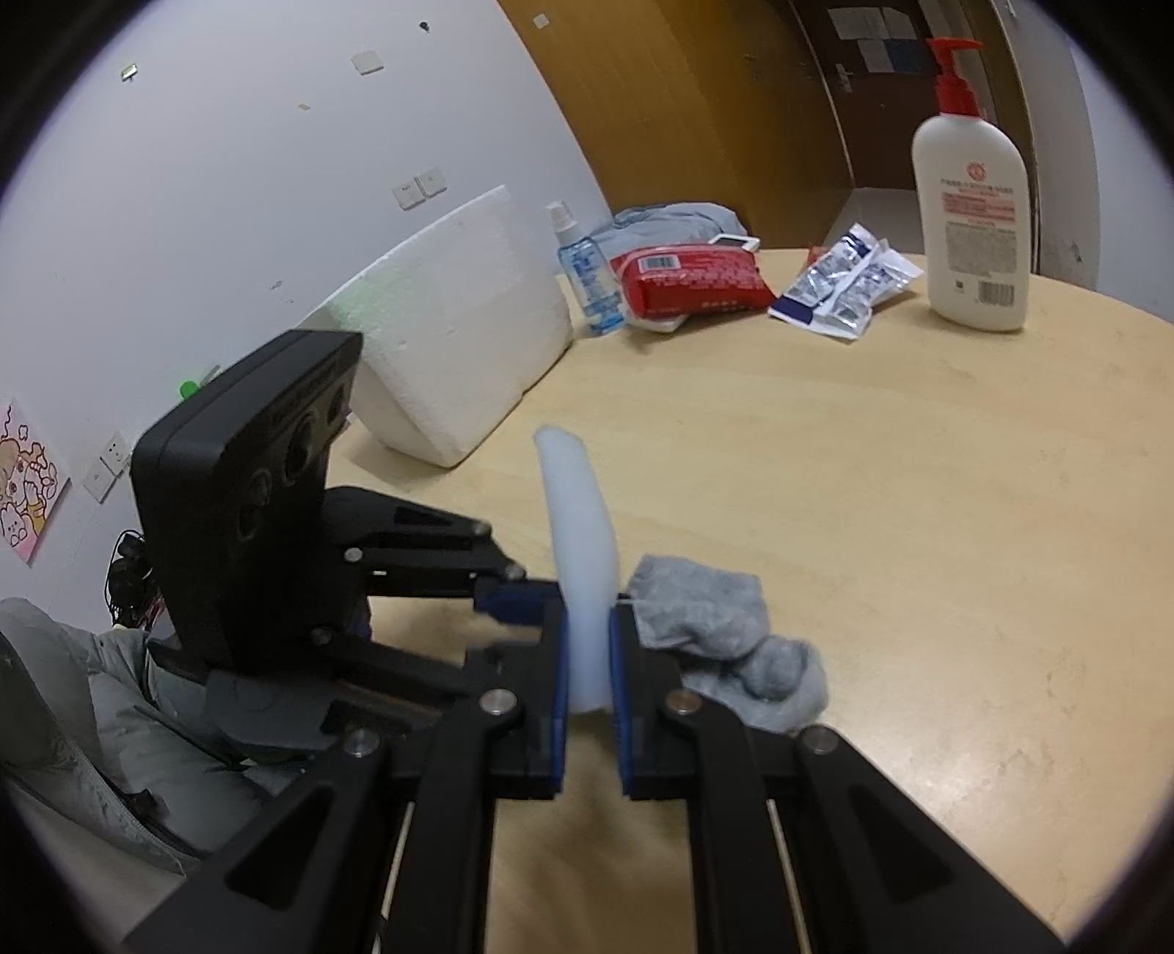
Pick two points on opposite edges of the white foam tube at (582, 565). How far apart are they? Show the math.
Physical size ≈ 1.8 cm
Opposite edges: (556, 569), (617, 561)
Size in pixels = sqrt((617 - 556)^2 + (569 - 561)^2) = 62 px
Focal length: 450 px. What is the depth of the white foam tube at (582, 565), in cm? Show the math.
Depth = focal length * physical size / size in pixels = 450 * 1.8 / 62 = 13.1 cm
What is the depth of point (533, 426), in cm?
32.8
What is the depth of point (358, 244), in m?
0.985
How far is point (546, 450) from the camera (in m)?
0.163
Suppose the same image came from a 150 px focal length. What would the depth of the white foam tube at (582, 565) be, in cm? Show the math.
Depth = focal length * physical size / size in pixels = 150 * 1.8 / 62 = 4.4 cm
